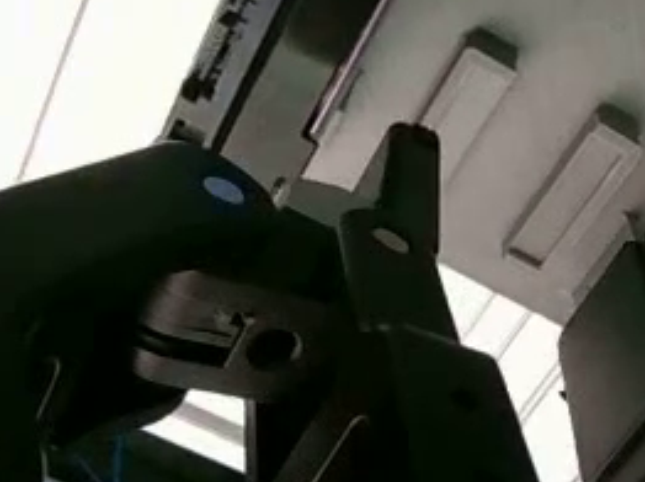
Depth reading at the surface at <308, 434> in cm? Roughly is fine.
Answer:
10
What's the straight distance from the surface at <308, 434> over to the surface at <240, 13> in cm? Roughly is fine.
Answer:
8
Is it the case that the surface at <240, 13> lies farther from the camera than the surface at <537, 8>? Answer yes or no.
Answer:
No
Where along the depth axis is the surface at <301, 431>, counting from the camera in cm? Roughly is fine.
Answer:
11
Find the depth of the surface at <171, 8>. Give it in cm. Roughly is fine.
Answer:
32
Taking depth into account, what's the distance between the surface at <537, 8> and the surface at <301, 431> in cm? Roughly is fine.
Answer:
21
